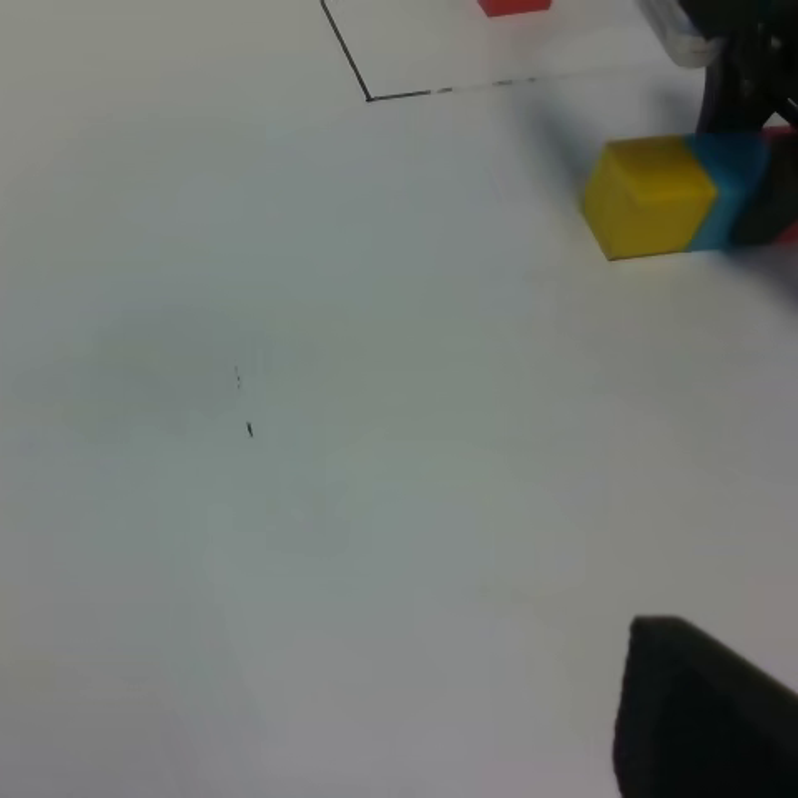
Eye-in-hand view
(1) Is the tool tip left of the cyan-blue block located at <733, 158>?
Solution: Yes.
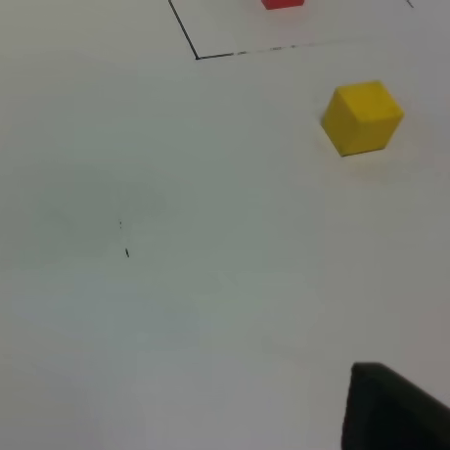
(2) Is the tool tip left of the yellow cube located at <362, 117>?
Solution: Yes.
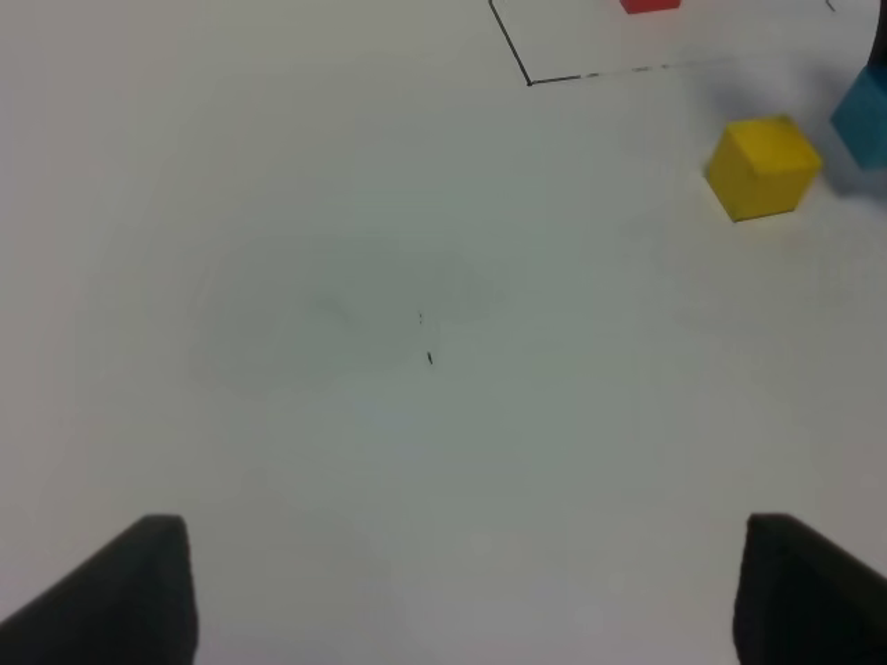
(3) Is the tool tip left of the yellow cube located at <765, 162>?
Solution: Yes.
